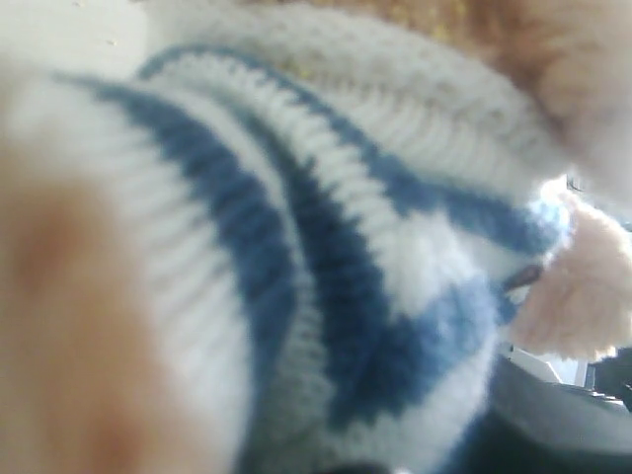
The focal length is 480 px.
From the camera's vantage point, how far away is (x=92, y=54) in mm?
220

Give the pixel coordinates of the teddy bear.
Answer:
(326, 248)

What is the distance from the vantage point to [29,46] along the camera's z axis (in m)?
0.197

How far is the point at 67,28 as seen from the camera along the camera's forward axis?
211mm
